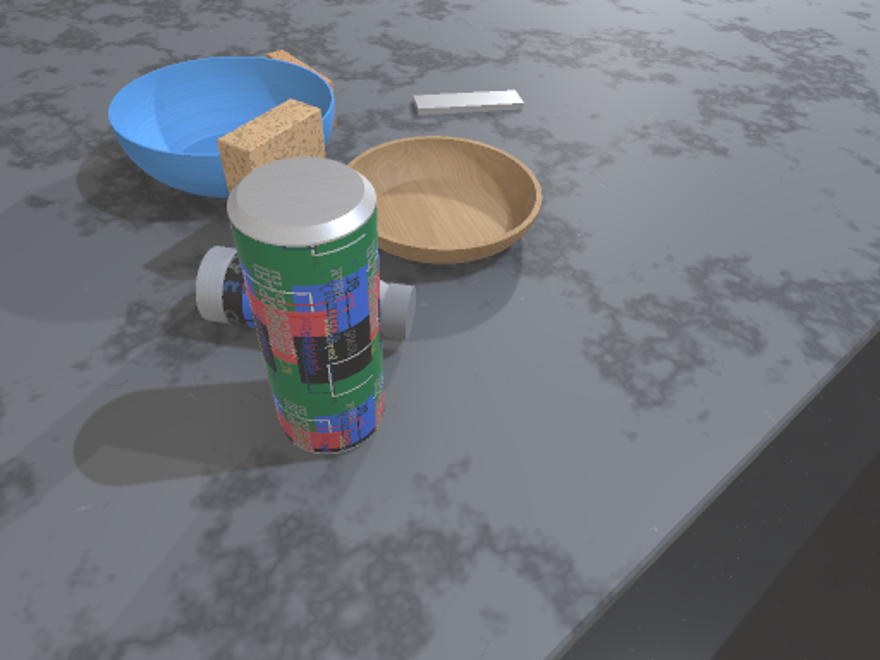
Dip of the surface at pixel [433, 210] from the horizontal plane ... 0°
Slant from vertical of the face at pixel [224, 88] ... 22°
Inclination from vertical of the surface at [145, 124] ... 29°
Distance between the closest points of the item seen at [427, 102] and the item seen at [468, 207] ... 9 centimetres
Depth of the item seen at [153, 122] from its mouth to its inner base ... 5 centimetres
